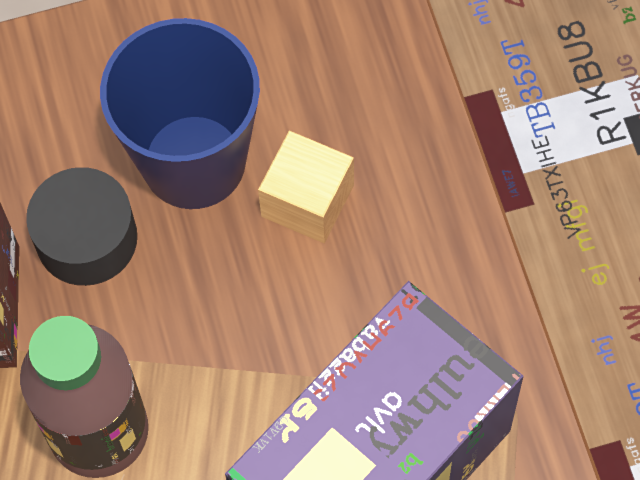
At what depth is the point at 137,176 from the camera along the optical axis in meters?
1.009

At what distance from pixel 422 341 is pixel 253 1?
25.6 centimetres

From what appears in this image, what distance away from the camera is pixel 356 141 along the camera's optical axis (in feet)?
3.328

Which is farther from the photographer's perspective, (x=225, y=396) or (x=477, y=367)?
(x=225, y=396)

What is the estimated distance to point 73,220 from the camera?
3.174 ft

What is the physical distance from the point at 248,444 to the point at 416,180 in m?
0.165

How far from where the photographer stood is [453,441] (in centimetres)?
86.0

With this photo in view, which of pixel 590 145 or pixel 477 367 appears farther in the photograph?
pixel 590 145

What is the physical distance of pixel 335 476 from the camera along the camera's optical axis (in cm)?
85.5

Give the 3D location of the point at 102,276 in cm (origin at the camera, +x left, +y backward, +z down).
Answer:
(11.0, -98.0, 1.8)

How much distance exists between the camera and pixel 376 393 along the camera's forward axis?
34.23 inches

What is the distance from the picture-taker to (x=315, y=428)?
86.4cm

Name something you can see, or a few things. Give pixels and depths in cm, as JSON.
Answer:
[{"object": "cylinder", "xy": [82, 226], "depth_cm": 96.6}, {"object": "block", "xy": [306, 186], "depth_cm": 96.6}]

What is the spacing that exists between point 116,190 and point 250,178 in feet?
0.245

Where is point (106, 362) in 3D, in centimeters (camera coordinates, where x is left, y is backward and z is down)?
(9.5, -86.4, 5.4)

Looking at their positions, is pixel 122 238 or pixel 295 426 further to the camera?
pixel 122 238

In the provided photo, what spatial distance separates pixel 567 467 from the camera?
3.102 feet

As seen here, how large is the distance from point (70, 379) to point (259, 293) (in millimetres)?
166
